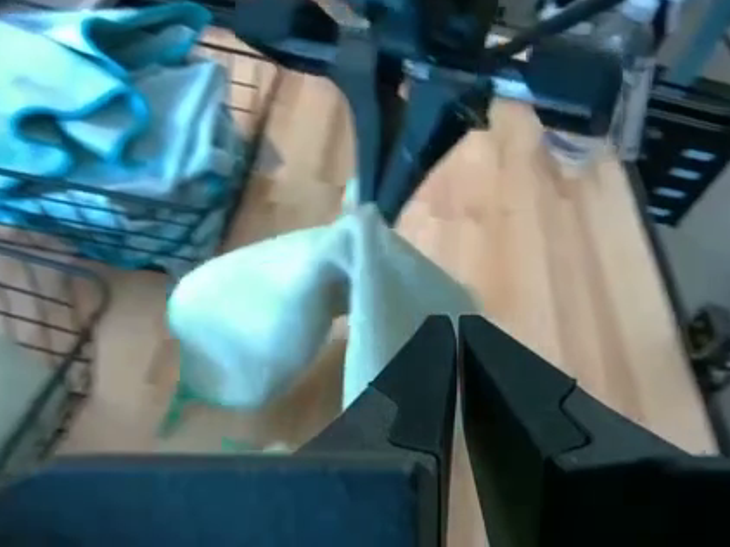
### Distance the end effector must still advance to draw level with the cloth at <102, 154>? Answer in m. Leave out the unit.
0.328

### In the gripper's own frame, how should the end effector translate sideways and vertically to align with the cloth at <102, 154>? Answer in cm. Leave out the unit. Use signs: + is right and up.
(-24.5, -2.9)

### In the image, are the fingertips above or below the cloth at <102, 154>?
below

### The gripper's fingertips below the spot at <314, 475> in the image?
no

